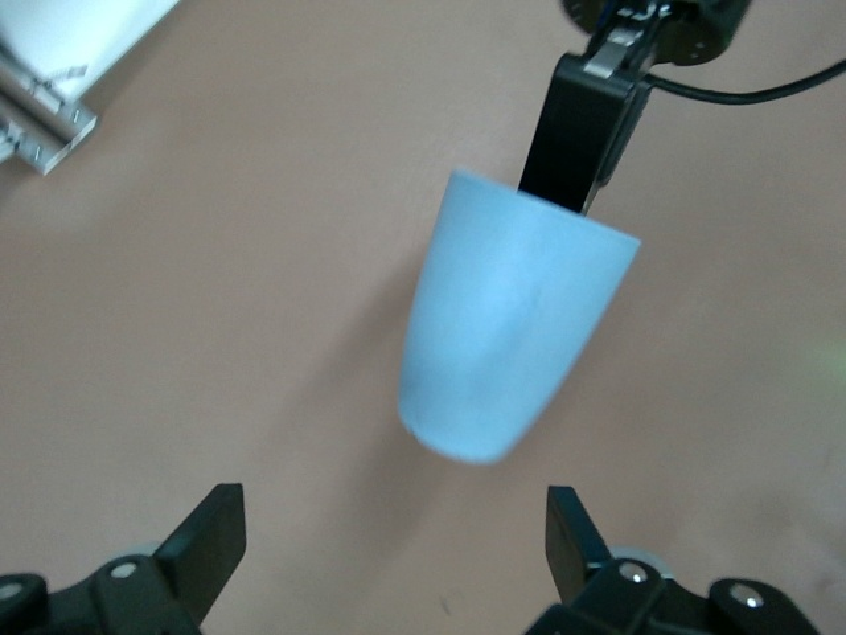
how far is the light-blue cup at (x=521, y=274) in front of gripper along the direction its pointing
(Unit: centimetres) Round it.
7cm
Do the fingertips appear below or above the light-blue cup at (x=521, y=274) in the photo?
below
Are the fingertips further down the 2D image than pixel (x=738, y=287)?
yes
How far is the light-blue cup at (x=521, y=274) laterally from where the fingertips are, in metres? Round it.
right: 0.05m
